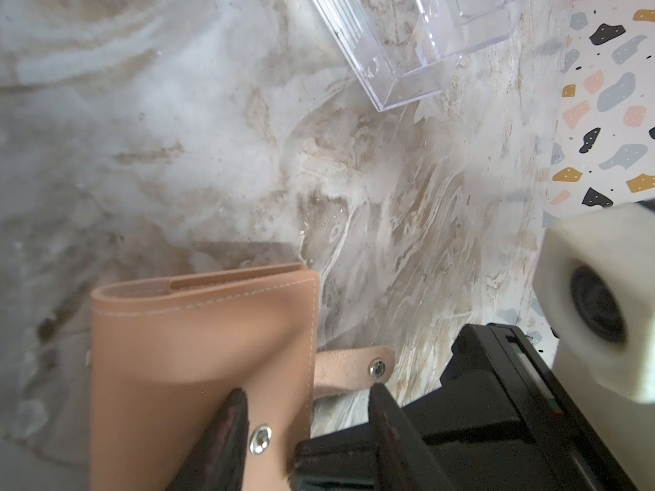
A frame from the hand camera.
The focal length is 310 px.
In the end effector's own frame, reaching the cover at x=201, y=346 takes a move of 0.03 m to the left, 0.02 m up and 0.00 m forward.
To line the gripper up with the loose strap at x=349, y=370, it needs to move 0.02 m to the right.
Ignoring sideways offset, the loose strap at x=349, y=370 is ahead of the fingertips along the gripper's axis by 0.04 m.
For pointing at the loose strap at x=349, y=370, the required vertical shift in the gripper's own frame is down.
